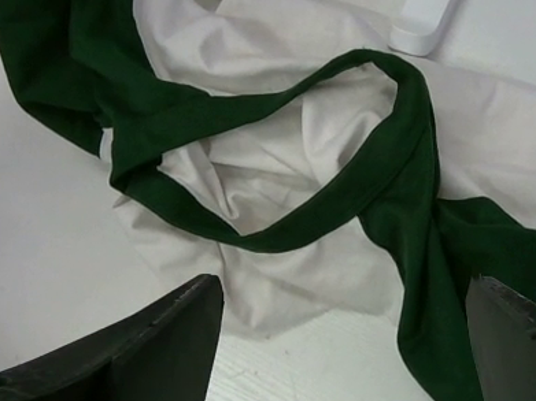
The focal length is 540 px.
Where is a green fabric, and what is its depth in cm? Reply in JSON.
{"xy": [80, 73], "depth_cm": 36.6}
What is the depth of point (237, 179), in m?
0.348
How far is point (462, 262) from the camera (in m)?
0.278
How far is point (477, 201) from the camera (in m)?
0.297
